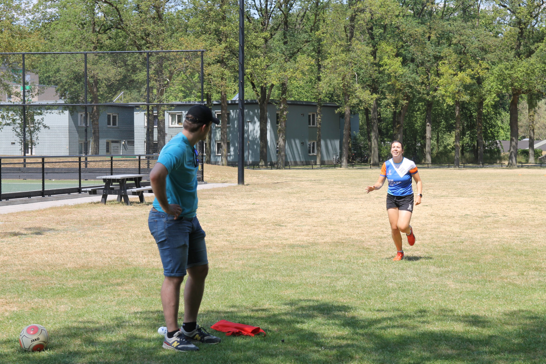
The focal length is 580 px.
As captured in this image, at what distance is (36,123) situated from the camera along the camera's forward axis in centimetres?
2401

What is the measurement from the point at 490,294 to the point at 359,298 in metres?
1.53

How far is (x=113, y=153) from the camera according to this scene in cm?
2290

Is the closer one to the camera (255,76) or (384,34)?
(255,76)

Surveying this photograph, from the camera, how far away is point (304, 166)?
62.6m

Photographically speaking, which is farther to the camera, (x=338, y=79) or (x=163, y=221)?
(x=338, y=79)

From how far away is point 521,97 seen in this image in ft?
175

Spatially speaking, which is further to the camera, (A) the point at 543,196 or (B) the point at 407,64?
(B) the point at 407,64

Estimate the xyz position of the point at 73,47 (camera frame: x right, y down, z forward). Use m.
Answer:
(-15.29, -10.25, 44.43)

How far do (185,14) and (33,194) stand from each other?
29.8 metres

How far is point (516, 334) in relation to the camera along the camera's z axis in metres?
5.09

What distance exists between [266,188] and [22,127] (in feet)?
34.1

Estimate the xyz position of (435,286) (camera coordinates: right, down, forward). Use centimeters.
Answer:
(199, 128, 710)

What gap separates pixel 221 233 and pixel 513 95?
45.5 meters

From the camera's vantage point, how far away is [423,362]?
14.4ft

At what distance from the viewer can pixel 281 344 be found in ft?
15.8

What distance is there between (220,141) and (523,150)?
3673 cm

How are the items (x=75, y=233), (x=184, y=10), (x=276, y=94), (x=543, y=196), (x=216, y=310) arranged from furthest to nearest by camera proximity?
(x=276, y=94) > (x=184, y=10) > (x=543, y=196) > (x=75, y=233) > (x=216, y=310)

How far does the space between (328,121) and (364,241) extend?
5872 cm

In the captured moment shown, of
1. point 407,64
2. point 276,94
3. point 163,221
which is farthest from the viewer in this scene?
point 276,94

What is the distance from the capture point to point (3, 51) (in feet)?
132

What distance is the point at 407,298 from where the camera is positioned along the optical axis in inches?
254

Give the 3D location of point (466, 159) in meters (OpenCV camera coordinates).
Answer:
(22.77, -2.68, 68.46)
